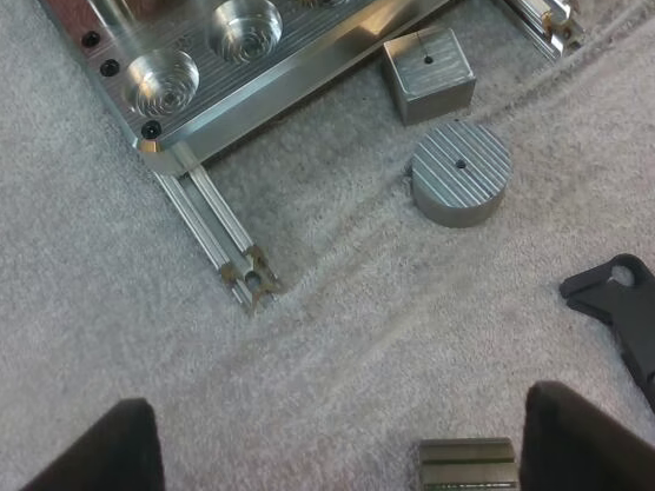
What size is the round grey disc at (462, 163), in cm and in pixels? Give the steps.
Actual span ~ 5.5 cm
Endpoints: (442, 224), (475, 125)
Apparent span = sqrt((475 - 442)**2 + (224 - 125)**2) = 104 px
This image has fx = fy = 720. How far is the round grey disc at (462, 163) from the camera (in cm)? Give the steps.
Distance = focal length * actual span / apparent span = 720 * 5.5 / 104 = 38.1 cm
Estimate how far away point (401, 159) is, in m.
0.404
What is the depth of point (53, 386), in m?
0.381
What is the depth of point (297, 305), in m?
0.381
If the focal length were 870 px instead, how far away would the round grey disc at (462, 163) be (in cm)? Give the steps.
Distance = focal length * actual span / apparent span = 870 * 5.5 / 104 = 46.0 cm
